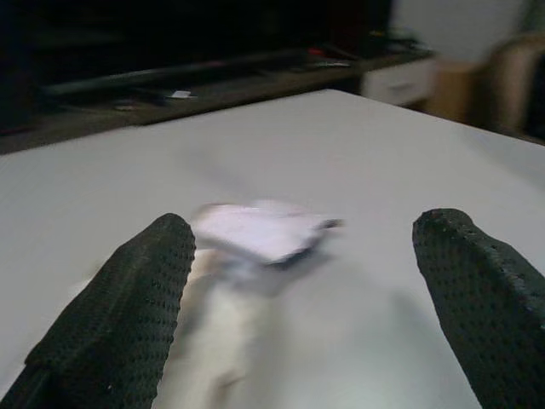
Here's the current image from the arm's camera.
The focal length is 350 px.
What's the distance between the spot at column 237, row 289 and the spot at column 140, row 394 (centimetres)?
17.1
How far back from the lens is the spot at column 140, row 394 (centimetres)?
6.5
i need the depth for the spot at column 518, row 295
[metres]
0.060
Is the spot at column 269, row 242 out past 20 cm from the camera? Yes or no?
Yes
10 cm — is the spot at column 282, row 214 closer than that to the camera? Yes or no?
No
